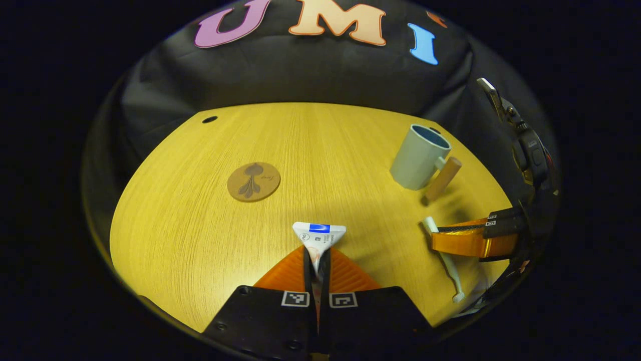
**Which is at a greater distance from the camera, the surface at x=249, y=153 or the surface at x=412, y=88?**
the surface at x=412, y=88

**How far does the camera sit from the surface at x=319, y=182?**
approx. 0.236 m

**Would you say the surface at x=263, y=88 lies more than 0.19 m from where the camera is? True or false?**
true

**Where along the depth axis is the surface at x=333, y=128, counting from the camera?**
approx. 0.376 m

**Find the depth of the surface at x=278, y=178.**
approx. 0.237 m

